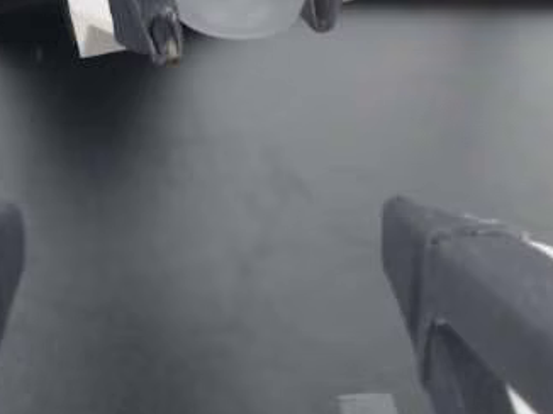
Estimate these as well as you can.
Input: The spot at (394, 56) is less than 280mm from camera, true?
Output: No
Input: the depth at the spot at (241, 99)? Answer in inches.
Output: About 19.9in
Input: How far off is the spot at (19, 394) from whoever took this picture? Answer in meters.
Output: About 0.354m
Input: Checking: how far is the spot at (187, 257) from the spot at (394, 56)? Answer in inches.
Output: About 7.4in
